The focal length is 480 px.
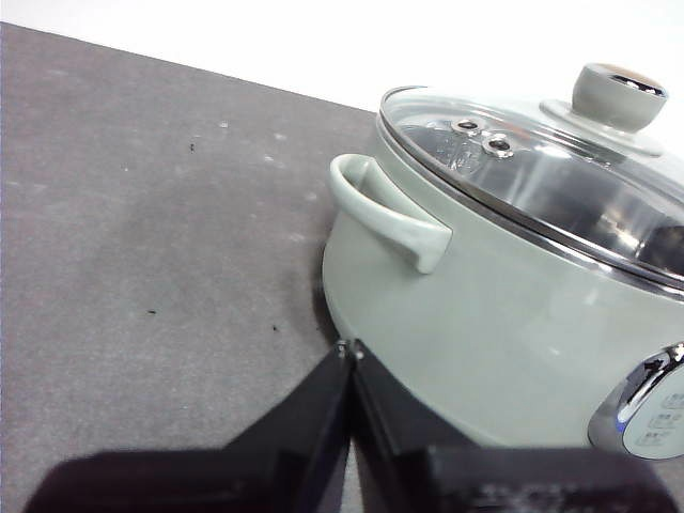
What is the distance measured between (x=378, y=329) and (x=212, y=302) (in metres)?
0.119

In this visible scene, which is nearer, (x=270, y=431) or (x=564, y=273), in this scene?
(x=270, y=431)

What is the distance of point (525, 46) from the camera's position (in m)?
0.782

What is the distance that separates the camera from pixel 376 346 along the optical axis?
0.264 meters

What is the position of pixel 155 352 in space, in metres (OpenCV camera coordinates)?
(-0.108, 0.053, 0.270)

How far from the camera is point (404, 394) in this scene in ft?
0.321

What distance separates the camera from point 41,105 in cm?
47.2

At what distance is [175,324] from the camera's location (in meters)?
0.291

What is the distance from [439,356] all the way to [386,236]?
0.065 metres

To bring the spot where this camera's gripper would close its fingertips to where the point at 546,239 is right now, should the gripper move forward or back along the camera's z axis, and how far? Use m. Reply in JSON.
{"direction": "forward", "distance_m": 0.063}

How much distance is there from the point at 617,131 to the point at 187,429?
0.912 ft

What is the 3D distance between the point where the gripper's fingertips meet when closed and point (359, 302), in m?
0.139

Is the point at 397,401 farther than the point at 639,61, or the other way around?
the point at 639,61

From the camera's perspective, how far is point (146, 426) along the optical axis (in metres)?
0.233

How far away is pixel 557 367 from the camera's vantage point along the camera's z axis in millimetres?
211

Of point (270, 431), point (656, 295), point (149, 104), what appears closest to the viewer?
point (270, 431)

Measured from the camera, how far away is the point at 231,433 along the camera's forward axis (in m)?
0.242

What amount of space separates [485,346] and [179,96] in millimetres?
516

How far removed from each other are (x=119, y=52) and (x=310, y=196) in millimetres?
397

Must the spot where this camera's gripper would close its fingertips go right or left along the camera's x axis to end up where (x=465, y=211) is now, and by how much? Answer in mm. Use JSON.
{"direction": "right", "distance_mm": 50}

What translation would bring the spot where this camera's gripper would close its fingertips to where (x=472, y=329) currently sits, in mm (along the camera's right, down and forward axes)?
(56, 6, 89)

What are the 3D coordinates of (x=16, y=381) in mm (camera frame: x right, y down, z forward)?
(-160, 59, 233)

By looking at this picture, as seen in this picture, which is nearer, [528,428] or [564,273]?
[564,273]

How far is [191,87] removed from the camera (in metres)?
0.634

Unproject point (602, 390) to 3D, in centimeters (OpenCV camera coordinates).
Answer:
(10.9, 5.8, 21.1)

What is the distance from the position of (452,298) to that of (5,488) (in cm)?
20.2

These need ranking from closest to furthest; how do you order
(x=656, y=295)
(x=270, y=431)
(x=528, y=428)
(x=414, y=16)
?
1. (x=270, y=431)
2. (x=656, y=295)
3. (x=528, y=428)
4. (x=414, y=16)
